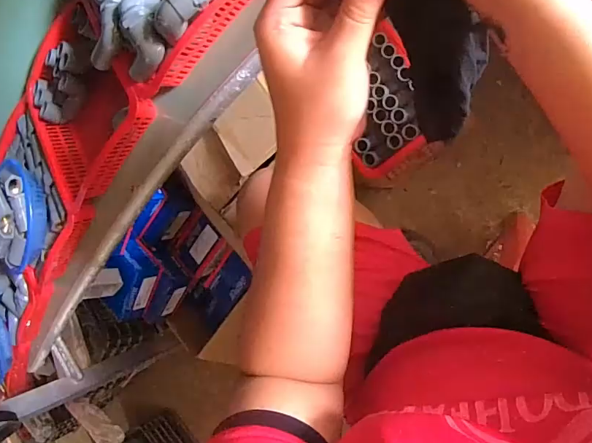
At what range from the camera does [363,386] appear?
18.88 inches

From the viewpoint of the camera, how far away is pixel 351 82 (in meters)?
0.26

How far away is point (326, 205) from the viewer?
0.31 metres

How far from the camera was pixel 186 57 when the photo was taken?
510 millimetres

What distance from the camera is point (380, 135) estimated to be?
31.54 inches

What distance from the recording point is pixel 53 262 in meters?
0.66

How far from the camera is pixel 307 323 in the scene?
1.164ft

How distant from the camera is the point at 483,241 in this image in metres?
0.94

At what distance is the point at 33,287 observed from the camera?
67.1 centimetres
